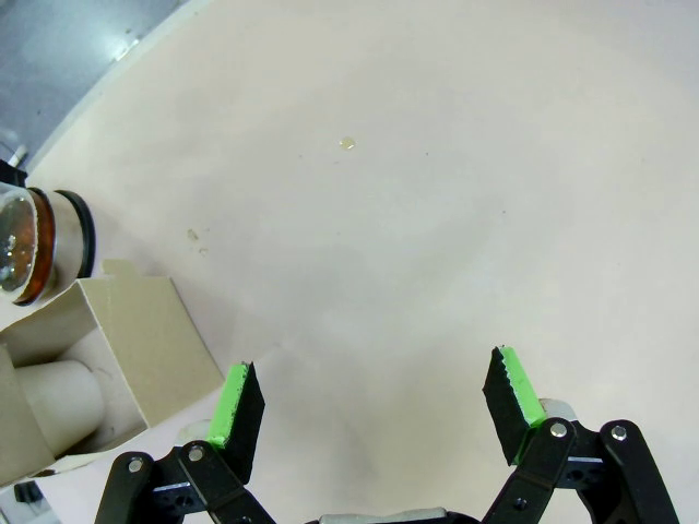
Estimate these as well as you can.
Let me know the depth of the dark drink at <14, 253>.
(a) 0.201 m
(b) 0.295 m
(c) 0.433 m
(a) 0.201 m

Camera distance of the surface at <253, 32>?
(a) 0.182 m
(b) 0.365 m
(c) 0.257 m
(c) 0.257 m

Report the point-to-point distance between the surface at <619, 284> and the dark drink at <14, 253>.
(a) 0.403 m
(b) 0.183 m
(a) 0.403 m

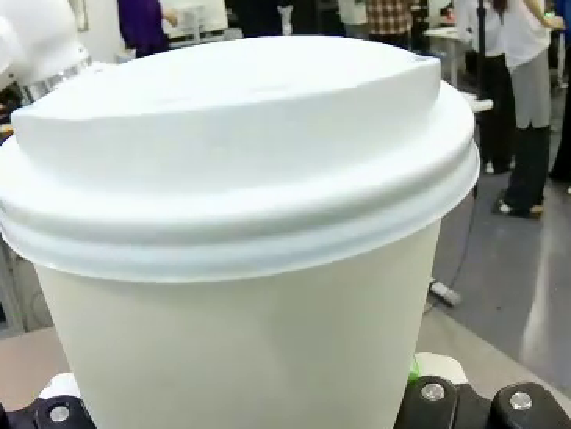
Let me know the depth of the surface at <531, 315>.
(a) 2.199 m
(b) 4.177 m
(c) 7.932 m
(d) 1.158 m
(a) 2.199 m

Camera distance of the surface at <568, 32>?
(a) 3.015 m
(b) 6.124 m
(a) 3.015 m

Report the point-to-point distance between the surface at <524, 218> and the surface at <28, 343>.
(a) 1.894 m
(b) 2.776 m
(c) 1.293 m
(b) 2.776 m

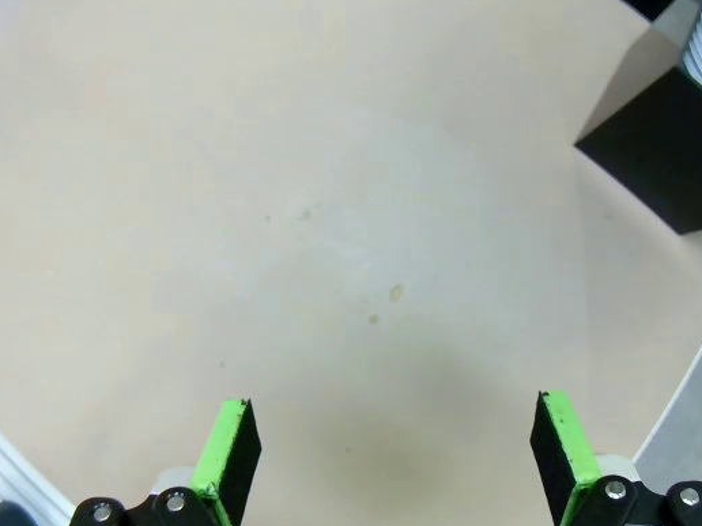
Let me know the depth of the surface at <389, 522>.
(a) 0.311 m
(b) 0.788 m
(c) 0.495 m
(d) 1.254 m
(a) 0.311 m

Camera distance of the surface at <480, 320>?
(a) 0.618 m
(b) 0.321 m
(b) 0.321 m

Report the point-to-point distance between the surface at <140, 48> and the surface at <480, 320>.
(a) 0.172 m
(b) 0.640 m
(c) 0.331 m
(c) 0.331 m

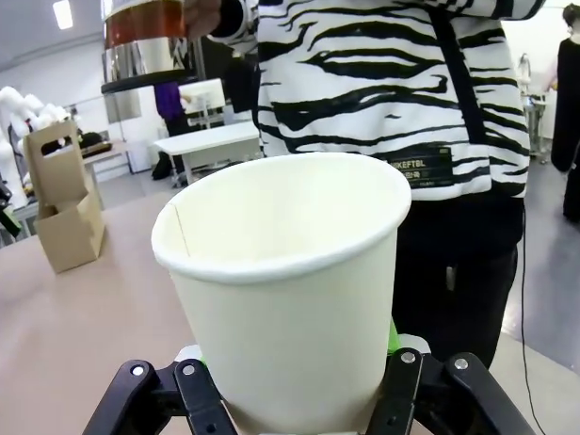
Let me know the depth of the surface at <153, 135>.
(a) 5.802 m
(b) 8.399 m
(a) 5.802 m

Camera distance of the surface at <93, 126>?
(a) 5.203 m
(b) 2.983 m
(a) 5.203 m

Report the point-to-point distance between the surface at <96, 208> and the surface at <112, 105>.
(a) 8.470 m
(b) 12.354 m
(c) 18.018 m
(d) 5.808 m
(d) 5.808 m

